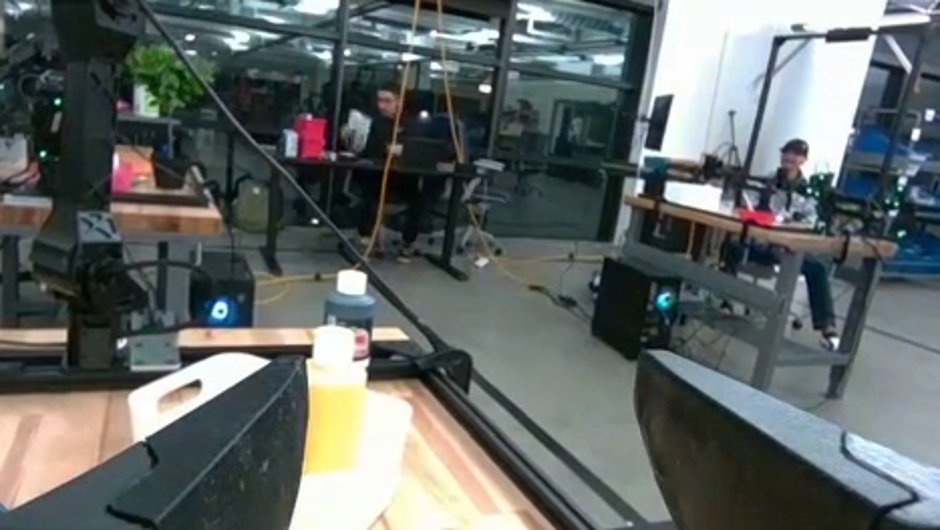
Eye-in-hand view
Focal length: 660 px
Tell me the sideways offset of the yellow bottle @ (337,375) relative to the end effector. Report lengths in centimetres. Just about 7.1 centimetres to the left.
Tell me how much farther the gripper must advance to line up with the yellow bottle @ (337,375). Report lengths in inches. Still 11.4 inches.
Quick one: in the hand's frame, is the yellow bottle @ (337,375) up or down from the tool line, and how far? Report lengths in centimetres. Go 15.5 centimetres down.
